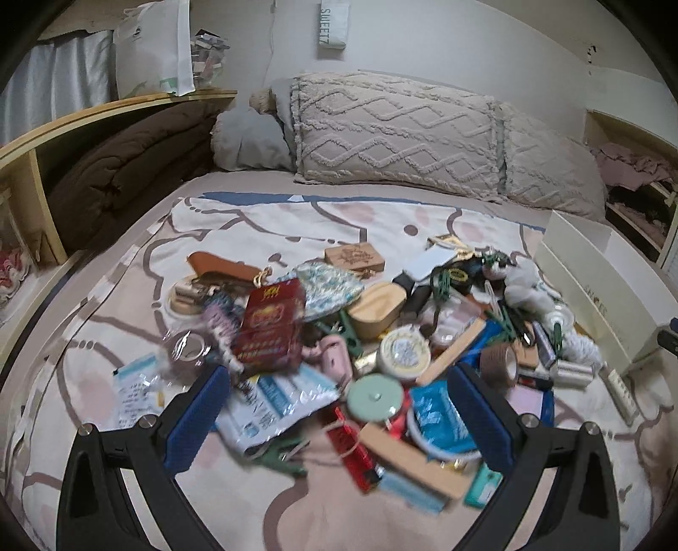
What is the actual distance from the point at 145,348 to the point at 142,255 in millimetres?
169

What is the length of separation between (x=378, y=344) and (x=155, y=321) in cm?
24.9

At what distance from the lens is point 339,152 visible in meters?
0.64

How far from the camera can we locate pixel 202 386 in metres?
0.09

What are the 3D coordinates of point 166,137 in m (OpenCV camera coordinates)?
(-0.428, -0.386, 0.469)

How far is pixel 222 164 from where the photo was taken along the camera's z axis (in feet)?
2.35

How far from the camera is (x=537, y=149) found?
608 mm

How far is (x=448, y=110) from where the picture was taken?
0.60 meters

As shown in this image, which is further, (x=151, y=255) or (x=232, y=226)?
(x=232, y=226)

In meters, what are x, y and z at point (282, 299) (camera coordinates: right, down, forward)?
(-0.047, 0.007, 0.229)

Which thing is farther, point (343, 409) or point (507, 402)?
point (343, 409)

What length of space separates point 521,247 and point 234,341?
0.53 meters

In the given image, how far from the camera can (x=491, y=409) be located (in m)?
0.07

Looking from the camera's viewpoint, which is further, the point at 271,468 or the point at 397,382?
the point at 397,382

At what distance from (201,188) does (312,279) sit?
54.4 centimetres

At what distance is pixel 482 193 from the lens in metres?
0.70

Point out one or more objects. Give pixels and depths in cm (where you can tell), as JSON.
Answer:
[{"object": "red box", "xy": [271, 328], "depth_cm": 21.5}, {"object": "mint round lid", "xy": [375, 396], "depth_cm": 20.3}, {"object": "blue-white sachet", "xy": [284, 399], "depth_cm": 18.1}, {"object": "wooden shelf", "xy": [63, 140]}, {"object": "patterned blanket", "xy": [263, 221], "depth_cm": 43.5}]

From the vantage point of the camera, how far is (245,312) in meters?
0.23
